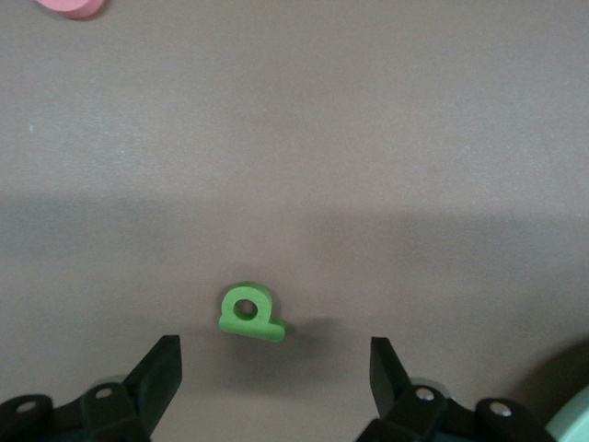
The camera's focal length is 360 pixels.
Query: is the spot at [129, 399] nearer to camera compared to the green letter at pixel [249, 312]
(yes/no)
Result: yes
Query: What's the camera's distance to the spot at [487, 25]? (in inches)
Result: It's about 6.4in away.
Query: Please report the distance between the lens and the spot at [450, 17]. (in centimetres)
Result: About 16.3cm.
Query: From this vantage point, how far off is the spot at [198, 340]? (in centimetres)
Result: Somewhere near 18.1cm.
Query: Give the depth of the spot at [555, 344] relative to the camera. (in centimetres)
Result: Somewhere near 18.0cm.
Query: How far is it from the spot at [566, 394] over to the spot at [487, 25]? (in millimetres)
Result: Roughly 188mm.
